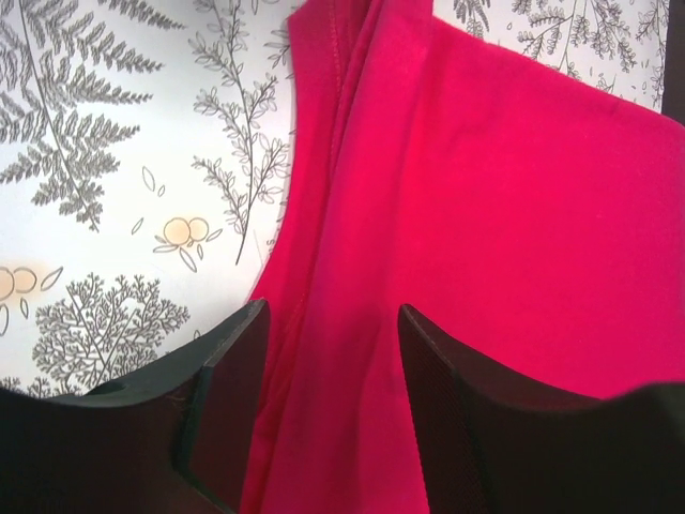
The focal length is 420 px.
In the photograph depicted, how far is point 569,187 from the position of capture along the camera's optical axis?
192mm

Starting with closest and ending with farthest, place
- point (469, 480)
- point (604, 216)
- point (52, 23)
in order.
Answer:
point (469, 480) < point (52, 23) < point (604, 216)

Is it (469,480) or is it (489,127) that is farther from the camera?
(489,127)

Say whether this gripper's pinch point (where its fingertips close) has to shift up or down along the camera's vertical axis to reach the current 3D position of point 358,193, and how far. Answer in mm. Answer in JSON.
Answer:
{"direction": "up", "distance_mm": 43}

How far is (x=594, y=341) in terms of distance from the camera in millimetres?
194

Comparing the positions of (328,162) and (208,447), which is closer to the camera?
(208,447)

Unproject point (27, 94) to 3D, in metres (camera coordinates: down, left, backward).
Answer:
(-0.056, 0.104, -0.141)

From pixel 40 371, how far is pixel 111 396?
0.103m

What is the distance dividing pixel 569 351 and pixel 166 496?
18.3cm

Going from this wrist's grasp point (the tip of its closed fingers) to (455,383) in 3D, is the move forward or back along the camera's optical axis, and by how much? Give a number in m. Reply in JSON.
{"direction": "back", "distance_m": 0.071}

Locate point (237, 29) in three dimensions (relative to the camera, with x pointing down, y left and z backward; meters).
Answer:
(-0.092, 0.039, -0.166)

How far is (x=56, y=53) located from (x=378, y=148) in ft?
0.387

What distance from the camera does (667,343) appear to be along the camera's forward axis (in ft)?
0.668

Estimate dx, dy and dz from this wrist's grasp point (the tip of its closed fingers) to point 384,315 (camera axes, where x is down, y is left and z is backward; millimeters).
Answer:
(3, -21, -15)

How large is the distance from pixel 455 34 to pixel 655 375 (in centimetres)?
18.5

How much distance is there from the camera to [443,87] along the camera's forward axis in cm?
17.4

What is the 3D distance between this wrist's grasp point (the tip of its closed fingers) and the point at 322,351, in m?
0.017

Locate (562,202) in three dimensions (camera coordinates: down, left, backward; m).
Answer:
(-0.026, -0.104, -0.190)

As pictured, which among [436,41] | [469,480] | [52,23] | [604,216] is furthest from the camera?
[604,216]

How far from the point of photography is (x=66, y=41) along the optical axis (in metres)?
0.145

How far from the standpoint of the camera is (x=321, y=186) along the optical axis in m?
0.170

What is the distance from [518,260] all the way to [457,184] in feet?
0.145

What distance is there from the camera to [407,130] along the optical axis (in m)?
0.163

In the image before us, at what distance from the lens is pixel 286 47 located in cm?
17.3

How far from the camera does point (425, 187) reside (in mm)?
172

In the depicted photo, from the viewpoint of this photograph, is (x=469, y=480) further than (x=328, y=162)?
No

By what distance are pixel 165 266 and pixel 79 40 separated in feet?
0.278
